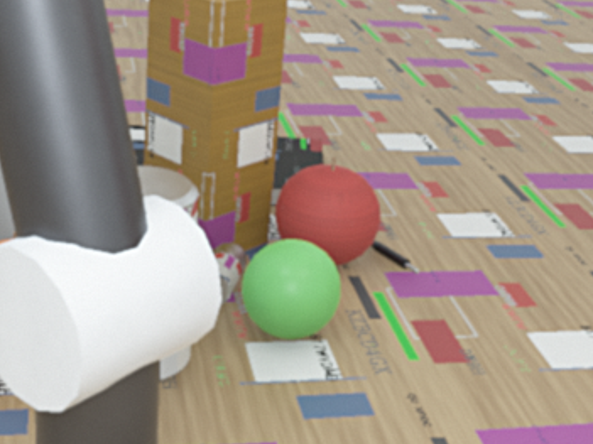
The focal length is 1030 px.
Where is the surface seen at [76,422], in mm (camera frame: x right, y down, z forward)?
(-87, 80, 412)

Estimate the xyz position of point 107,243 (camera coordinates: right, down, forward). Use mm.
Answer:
(-71, 8, 388)

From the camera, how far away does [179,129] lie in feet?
2.462

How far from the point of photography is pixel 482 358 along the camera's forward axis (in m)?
0.698

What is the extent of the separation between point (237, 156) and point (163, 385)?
197 mm

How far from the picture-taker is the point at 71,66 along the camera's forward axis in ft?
1.226

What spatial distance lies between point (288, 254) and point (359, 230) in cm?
11.0

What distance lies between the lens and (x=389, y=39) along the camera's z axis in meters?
1.469

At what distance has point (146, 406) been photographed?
0.423 meters

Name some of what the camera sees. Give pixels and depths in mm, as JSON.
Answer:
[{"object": "ball", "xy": [291, 289], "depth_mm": 662}]

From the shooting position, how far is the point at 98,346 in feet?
1.235

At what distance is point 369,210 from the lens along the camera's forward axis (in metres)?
0.773

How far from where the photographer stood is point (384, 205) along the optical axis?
0.923 metres
